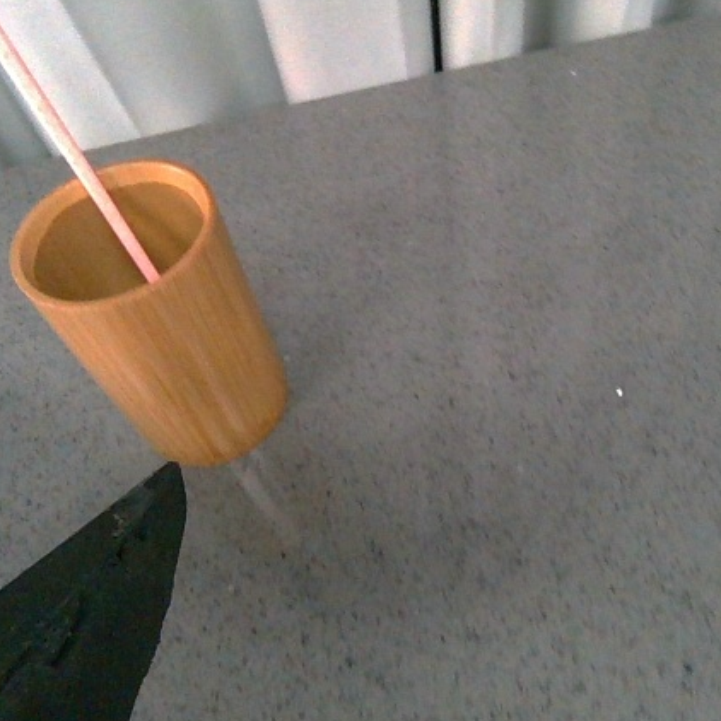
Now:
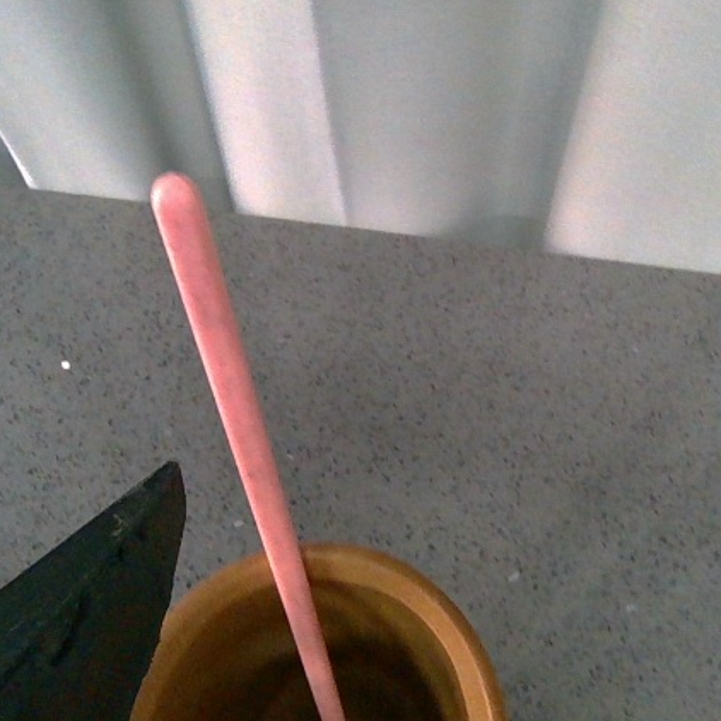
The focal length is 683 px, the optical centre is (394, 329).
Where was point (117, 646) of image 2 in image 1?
on the gripper
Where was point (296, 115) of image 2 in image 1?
[65, 52]
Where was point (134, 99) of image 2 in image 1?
out of view
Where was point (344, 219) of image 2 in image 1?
[136, 132]
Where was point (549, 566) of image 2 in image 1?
[325, 260]
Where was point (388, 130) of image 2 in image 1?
[134, 44]
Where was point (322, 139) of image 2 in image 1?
[90, 64]
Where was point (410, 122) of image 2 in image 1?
[147, 33]
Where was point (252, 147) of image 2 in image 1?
[47, 95]
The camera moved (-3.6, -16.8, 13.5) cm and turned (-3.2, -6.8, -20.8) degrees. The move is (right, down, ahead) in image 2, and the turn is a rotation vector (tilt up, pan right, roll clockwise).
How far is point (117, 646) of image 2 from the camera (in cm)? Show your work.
Match in image 1: it moves with the camera, so can't triangulate
Estimated depth: about 8.1 cm
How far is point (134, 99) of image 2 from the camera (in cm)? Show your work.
Match in image 1: out of view, so can't triangulate
Estimated depth: about 36.9 cm
